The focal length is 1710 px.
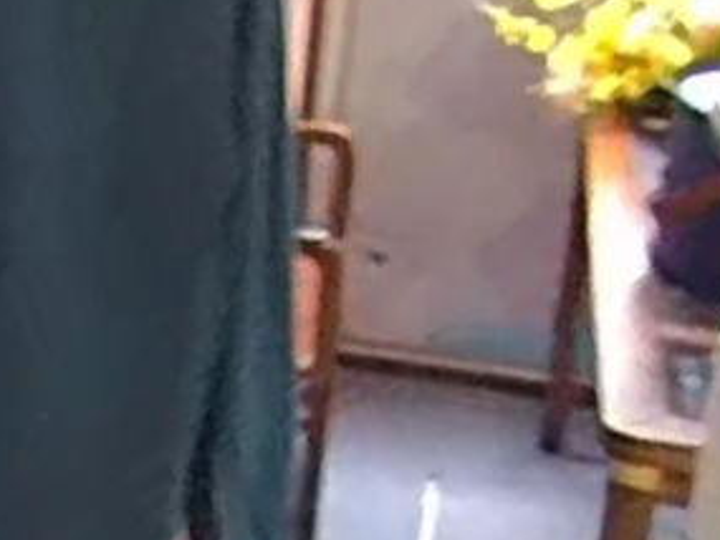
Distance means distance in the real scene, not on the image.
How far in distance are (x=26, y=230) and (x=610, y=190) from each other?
1235 mm

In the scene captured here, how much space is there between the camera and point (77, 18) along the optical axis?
3.878ft

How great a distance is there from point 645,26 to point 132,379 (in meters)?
1.56

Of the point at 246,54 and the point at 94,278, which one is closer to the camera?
the point at 246,54

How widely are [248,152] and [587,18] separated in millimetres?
1773

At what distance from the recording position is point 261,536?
126.2 cm

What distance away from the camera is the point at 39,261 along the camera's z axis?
128.8cm

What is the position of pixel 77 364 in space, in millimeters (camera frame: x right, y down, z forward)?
(-215, 72, 1296)

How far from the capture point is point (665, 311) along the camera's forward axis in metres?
1.96

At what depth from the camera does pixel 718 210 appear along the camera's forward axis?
6.861ft

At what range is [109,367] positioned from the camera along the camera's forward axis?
1278 millimetres

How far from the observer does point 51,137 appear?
124.1 centimetres

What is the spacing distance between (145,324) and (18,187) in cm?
14.3

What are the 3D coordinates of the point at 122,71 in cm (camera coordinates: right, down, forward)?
(-16.6, -13.8, 118.2)

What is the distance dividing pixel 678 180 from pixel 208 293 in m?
1.02

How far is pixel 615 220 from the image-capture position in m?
2.26

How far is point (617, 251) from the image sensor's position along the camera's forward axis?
202.9 centimetres

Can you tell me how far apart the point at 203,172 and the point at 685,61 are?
1.56 m

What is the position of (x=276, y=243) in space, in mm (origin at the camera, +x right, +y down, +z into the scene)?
(-58, -19, 1191)
